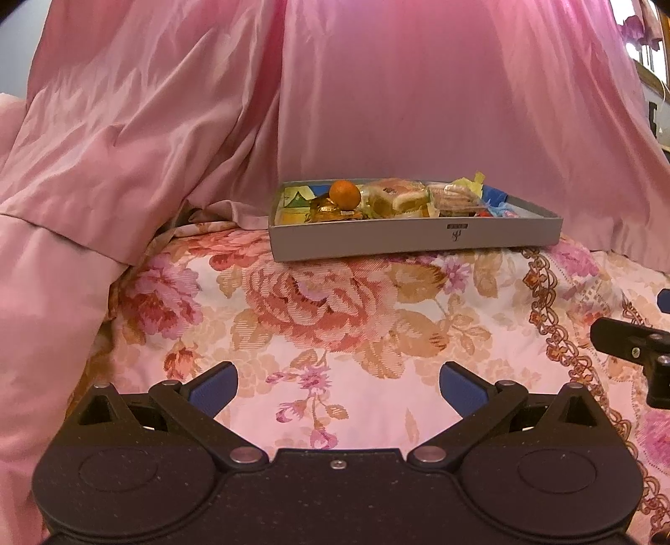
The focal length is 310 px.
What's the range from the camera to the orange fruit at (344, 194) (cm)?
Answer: 32.4 centimetres or so.
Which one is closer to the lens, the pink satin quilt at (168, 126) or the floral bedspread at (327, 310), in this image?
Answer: It looks like the floral bedspread is nearer.
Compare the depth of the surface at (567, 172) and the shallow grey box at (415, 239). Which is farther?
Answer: I'd go with the surface at (567, 172).
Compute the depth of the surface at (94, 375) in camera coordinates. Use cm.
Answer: The surface at (94, 375) sits about 23.9 centimetres away.
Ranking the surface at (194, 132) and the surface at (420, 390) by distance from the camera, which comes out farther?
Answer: It's the surface at (194, 132).
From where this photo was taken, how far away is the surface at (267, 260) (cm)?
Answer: About 30.5 centimetres.
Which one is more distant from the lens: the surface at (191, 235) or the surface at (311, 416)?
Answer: The surface at (191, 235) lies farther out.
